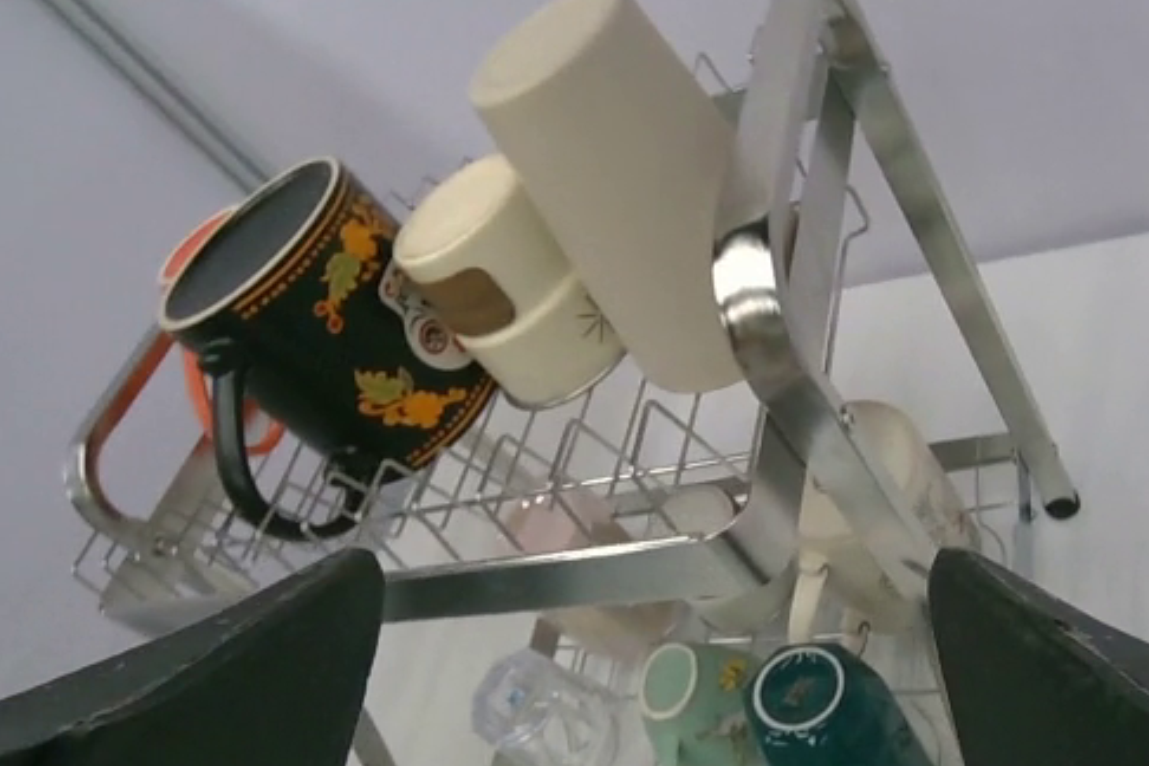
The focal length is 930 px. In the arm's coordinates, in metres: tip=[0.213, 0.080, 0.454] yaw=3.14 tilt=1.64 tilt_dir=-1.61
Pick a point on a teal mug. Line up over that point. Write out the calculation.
Teal mug: pixel (842, 748)
Going straight down, the gripper lands: below the picture
Gap right in the picture ~ -0.074 m
Gap up in the picture ~ 0.111 m
Picture right, in the arm's axes = (cos(yaw), sin(yaw)) = (cos(3.14), sin(3.14)) = (-1.000, 0.002)
Picture up, in the arm's axes = (-sin(yaw), cos(yaw)) = (-0.002, -1.000)
Move = gap right * picture right + gap up * picture up = -0.074 * (-1.000, 0.002) + 0.111 * (-0.002, -1.000) = (0.074, -0.111) m
Goal = tip + move = (0.213, 0.080) + (0.074, -0.111) = (0.287, -0.031) m
Length of the move = sqrt(0.074**2 + (-0.111)**2) = 0.133 m
Already lined up (within 0.02 m)? 0.133 >= 0.02, so no
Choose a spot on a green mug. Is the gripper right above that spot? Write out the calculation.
Green mug: pixel (689, 682)
Going straight down, the gripper lands: below the picture
Gap right in the picture ~ -0.178 m
Gap up in the picture ~ 0.197 m
Picture right, in the arm's axes = (cos(yaw), sin(yaw)) = (cos(3.14), sin(3.14)) = (-1.000, 0.002)
Picture up, in the arm's axes = (-sin(yaw), cos(yaw)) = (-0.002, -1.000)
Move = gap right * picture right + gap up * picture up = -0.178 * (-1.000, 0.002) + 0.197 * (-0.002, -1.000) = (0.178, -0.197) m
Goal = tip + move = (0.213, 0.080) + (0.178, -0.197) = (0.391, -0.117) m
Length of the move = sqrt(0.178**2 + (-0.197)**2) = 0.266 m
Lined up (within 0.02 m)? 0.266 >= 0.02, so no
